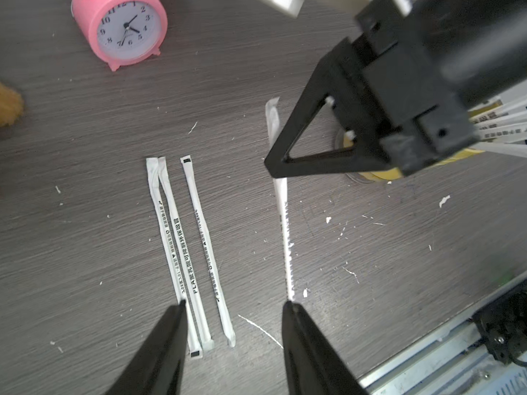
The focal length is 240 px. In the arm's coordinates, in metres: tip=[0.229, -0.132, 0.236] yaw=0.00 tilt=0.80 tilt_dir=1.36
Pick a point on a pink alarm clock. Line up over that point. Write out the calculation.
Pink alarm clock: pixel (124, 24)
Going straight down, the gripper lands at: (192, 281)
Gap right in the picture ~ -0.102 m
Gap up in the picture ~ 0.285 m
Picture right, in the arm's axes = (cos(yaw), sin(yaw)) = (cos(0.00), sin(0.00)) = (1.000, 0.000)
Picture up, in the arm's axes = (-sin(yaw), cos(yaw)) = (0.000, 1.000)
Move = gap right * picture right + gap up * picture up = -0.102 * (1.000, 0.000) + 0.285 * (0.000, 1.000) = (-0.102, 0.285) m
Target = tip + move = (0.229, -0.132) + (-0.102, 0.285) = (0.127, 0.153) m
Length of the move = sqrt((-0.102)**2 + 0.285**2) = 0.303 m
Lined up before the move (within 0.02 m)? 0.303 >= 0.02, so no
